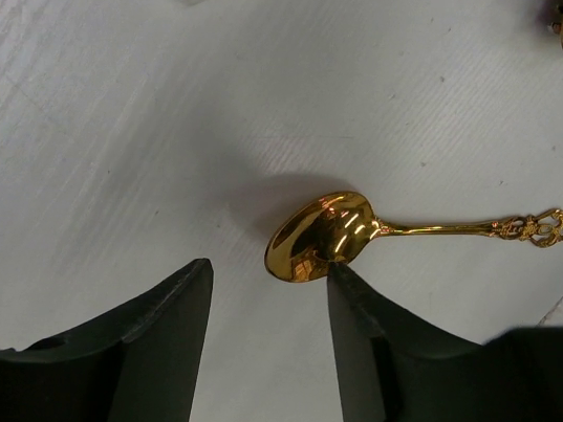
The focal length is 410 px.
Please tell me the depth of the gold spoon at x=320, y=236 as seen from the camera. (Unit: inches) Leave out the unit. 6.9
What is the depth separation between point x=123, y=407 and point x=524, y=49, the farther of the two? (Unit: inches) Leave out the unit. 4.8
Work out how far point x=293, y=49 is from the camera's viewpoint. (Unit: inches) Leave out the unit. 6.2
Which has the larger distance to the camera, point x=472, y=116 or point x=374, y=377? point x=472, y=116
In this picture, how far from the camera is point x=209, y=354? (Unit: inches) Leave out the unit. 8.0
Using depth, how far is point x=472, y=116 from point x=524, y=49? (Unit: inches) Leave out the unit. 1.5
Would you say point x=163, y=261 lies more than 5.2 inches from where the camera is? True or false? True
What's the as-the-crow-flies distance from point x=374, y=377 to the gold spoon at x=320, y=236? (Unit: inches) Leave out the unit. 4.1
